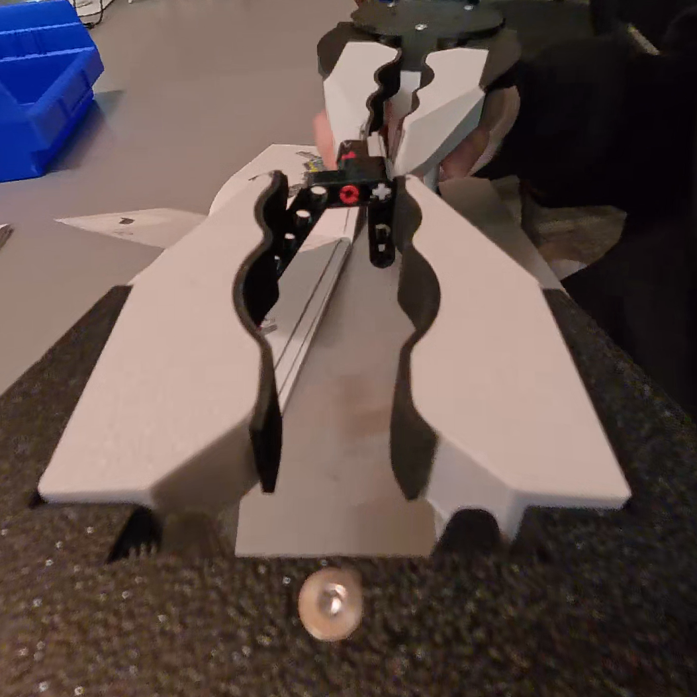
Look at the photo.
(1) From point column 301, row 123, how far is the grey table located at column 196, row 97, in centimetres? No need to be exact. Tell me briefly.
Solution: Roughly 15 cm.
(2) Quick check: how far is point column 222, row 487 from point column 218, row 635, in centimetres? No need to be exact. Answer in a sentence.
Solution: It's about 2 cm.
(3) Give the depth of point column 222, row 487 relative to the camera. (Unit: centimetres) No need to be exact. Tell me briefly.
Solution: Approximately 7 cm.
